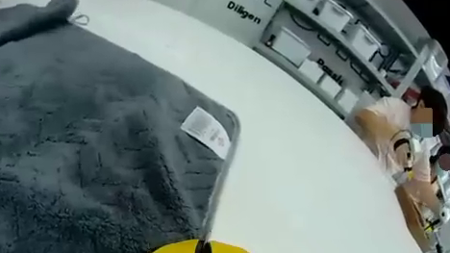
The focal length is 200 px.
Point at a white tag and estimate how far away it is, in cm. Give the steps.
Pixel: (199, 125)
Opposite edges: (188, 116), (229, 145)
Size in pixels = √((229 - 188)² + (145 - 116)²) = 50 px
True size ≈ 4.9 cm
Depth = focal length × true size / size in pixels = 200 × 4.9 / 50 = 19.6 cm
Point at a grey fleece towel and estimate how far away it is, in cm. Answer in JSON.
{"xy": [52, 168], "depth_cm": 10.3}
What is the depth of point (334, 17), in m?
1.228
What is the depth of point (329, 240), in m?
0.174
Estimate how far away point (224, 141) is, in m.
0.198
